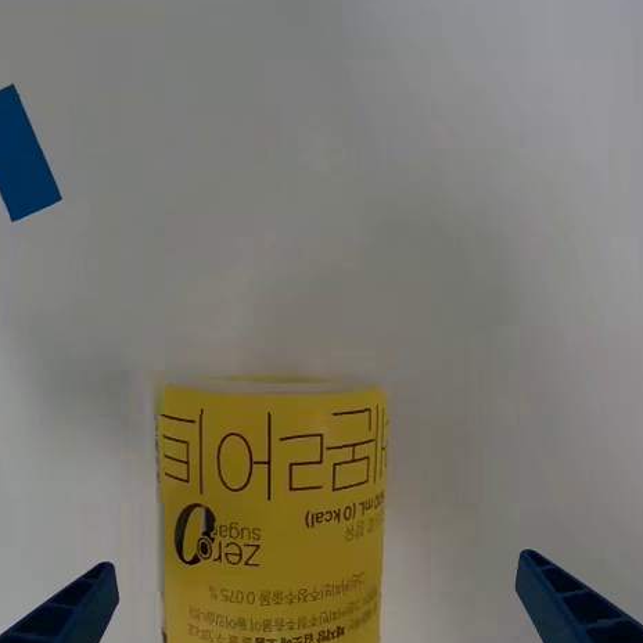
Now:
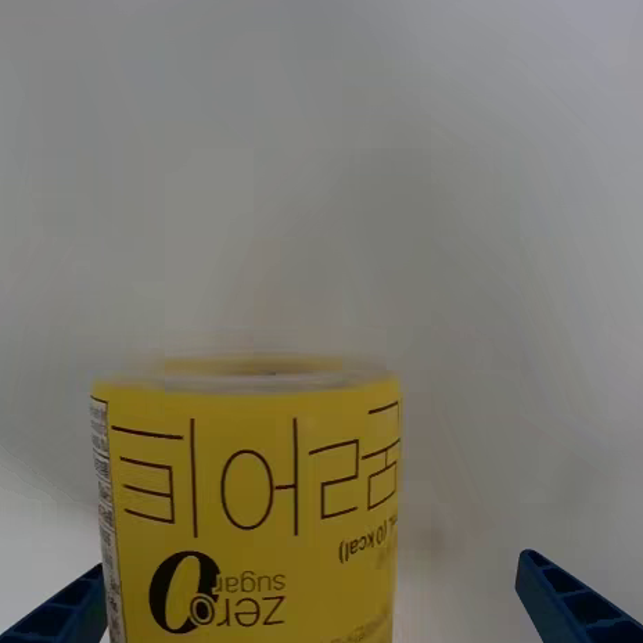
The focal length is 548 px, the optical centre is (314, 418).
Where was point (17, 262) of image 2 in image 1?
[132, 288]
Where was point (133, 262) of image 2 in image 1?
[227, 294]
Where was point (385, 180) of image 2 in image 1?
[433, 245]
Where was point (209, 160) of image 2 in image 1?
[296, 219]
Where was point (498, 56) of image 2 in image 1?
[526, 157]
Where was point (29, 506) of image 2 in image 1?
[118, 487]
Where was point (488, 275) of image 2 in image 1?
[509, 323]
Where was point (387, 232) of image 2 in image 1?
[431, 284]
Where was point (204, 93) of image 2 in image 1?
[296, 168]
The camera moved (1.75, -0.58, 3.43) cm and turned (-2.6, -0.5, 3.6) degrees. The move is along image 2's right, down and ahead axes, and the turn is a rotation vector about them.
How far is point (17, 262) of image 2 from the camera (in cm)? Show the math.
Same point in image 1: (132, 288)
Lens distortion: small
Without the rotation = (132, 288) rotated by (2.6, 0.5, -3.6) degrees = (127, 274)
Parallax in x = 127 - 17 = 110 px
Pixels from centre = 127 - 314 = -187 px
Depth = (focal length × move right - pixels from centre × move ahead) / parallax = (548 × 1.75 - (-187) × 3.43) / 110 = (959 - (-641.41)) / 110 = 1600.41 / 110 = 14.5 cm
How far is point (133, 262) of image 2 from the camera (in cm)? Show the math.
Same point in image 1: (227, 294)
Lens distortion: small
Without the rotation = (227, 294) rotated by (2.6, 0.5, -3.6) degrees = (222, 273)
Parallax in x = 222 - 133 = 89 px
Pixels from centre = 222 - 314 = -92 px
Depth = (focal length × move right - pixels from centre × move ahead) / parallax = (548 × 1.75 - (-92) × 3.43) / 89 = (959 - (-315.56)) / 89 = 1274.56 / 89 = 14.3 cm
